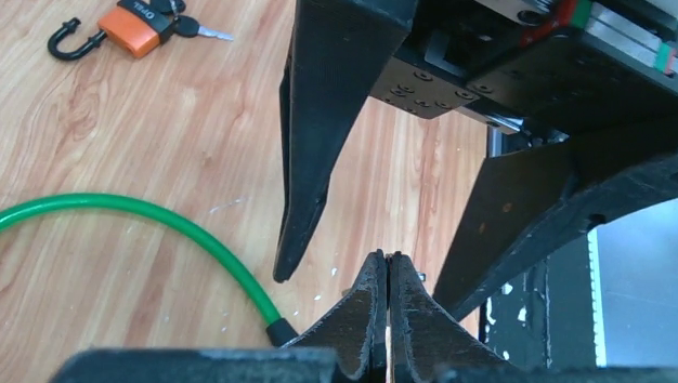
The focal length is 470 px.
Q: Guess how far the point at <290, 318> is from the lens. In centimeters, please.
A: Roughly 37.0 cm.
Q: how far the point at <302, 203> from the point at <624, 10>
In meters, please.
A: 0.099 m or so.
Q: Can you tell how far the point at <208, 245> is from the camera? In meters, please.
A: About 0.370 m from the camera.
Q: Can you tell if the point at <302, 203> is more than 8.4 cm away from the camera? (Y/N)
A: Y
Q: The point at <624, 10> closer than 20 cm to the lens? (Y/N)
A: Y
